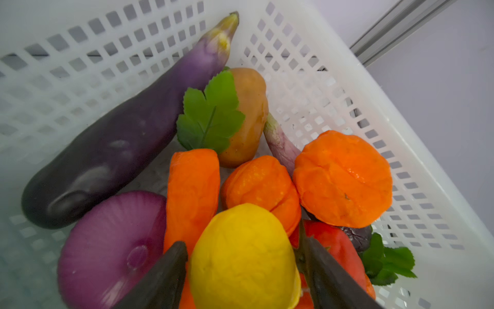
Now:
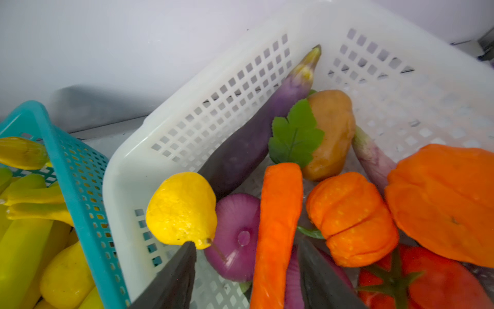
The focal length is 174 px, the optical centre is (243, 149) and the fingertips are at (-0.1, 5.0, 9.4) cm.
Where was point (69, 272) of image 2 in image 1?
out of view
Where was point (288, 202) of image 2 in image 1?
[203, 195]
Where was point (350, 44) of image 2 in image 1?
[268, 20]
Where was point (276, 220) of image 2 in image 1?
[189, 219]
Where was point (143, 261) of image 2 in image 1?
out of view
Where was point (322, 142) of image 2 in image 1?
[242, 126]
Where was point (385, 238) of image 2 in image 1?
[294, 217]
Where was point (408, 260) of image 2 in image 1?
[315, 237]
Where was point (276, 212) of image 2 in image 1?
[189, 209]
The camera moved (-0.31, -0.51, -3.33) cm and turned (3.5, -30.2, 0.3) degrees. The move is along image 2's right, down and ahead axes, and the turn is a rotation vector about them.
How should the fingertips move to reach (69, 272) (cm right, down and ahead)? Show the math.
Same point in image 1: out of view, so can't triangulate
Depth by eye ≈ 15.7 cm
Right of the camera ≈ -15.8 cm
Down from the camera ≈ 10.5 cm
Offset = (right, down, depth) - fingertips = (-15.8, 10.5, 15.7) - (-0.1, 5.0, 9.4) = (-15.7, 5.5, 6.3) cm
Is that point where the fingertips would close? no
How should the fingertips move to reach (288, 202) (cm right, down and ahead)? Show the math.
Same point in image 1: (203, 195)
Lens distortion: small
With the camera's turn undone = (203, 195) rotated by (-3.5, 30.2, -0.3) degrees = (297, 208)
Disparity in x = 297 - 288 = 9 px, too small to triangulate
Depth by eye ≈ 14.5 cm
Right of the camera ≈ 3.7 cm
Down from the camera ≈ 4.2 cm
Offset = (right, down, depth) - fingertips = (3.7, 4.2, 14.5) - (-0.1, 5.0, 9.4) = (3.8, -0.8, 5.1) cm
Is that point where the fingertips would close? no
